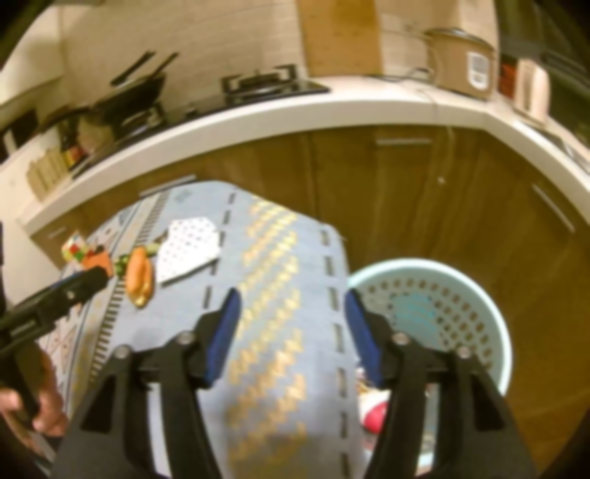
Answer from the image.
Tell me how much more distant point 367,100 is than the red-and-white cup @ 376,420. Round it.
Taking the red-and-white cup @ 376,420 as the reference, point 367,100 is farther away by 10 centimeters.
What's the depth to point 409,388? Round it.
Relative to the camera, point 409,388 sits at a depth of 5 centimeters.
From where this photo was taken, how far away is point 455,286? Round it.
The camera's distance to point 455,286 comes out to 26 centimeters.
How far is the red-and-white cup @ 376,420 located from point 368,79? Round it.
The 3D distance between the red-and-white cup @ 376,420 and point 368,79 comes to 86 centimeters.
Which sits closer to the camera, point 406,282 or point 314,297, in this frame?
From the camera's viewpoint, the closer of point 406,282 and point 314,297 is point 314,297.
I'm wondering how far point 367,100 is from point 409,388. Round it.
The actual distance between point 409,388 and point 367,100 is close to 41 centimeters.
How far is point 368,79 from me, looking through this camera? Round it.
In this image, the depth of point 368,79 is roughly 57 centimeters.
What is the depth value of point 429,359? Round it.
The camera is separated from point 429,359 by 6 centimeters.
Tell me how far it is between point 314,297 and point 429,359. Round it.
Point 314,297 and point 429,359 sit about 15 centimeters from each other.
